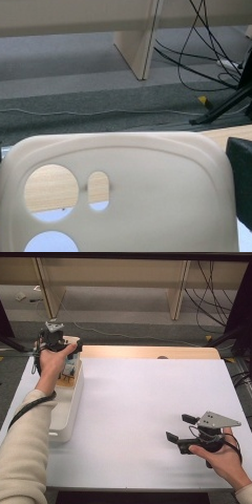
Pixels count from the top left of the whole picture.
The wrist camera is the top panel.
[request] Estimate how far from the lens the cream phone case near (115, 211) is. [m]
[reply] 0.088 meters
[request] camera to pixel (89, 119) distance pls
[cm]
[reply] 140.9 centimeters
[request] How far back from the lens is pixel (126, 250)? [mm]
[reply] 88 millimeters
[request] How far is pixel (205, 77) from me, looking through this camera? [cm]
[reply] 186.2 centimeters
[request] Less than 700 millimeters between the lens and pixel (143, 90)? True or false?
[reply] false
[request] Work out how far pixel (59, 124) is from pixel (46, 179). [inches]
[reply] 42.2 inches
